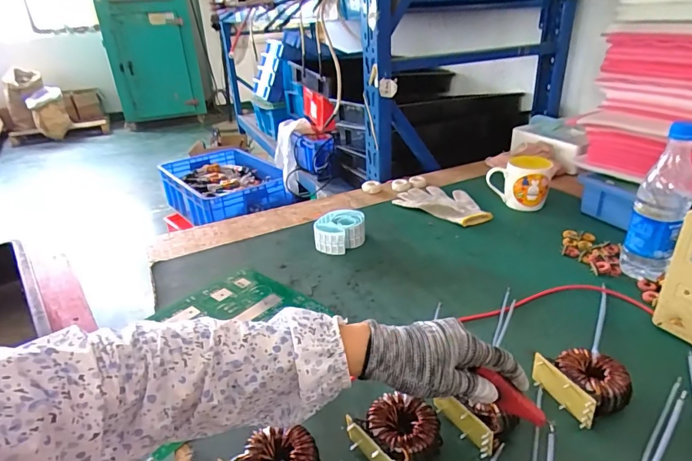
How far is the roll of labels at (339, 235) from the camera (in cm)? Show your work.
Endpoints: (313, 232), (365, 232)
True size: about 9.7 cm
Apparent size = 365 - 313 = 52 px
Focal length: about 430 px
Distance = focal length * true size / apparent size = 430 * 9.7 / 52 = 80.2 cm
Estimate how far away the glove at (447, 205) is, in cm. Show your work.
Endpoints: (401, 192), (490, 220)
True size: about 19.9 cm
Apparent size = sqrt((490 - 401)^2 + (220 - 192)^2) = 93 px
Distance = focal length * true size / apparent size = 430 * 19.9 / 93 = 92.0 cm
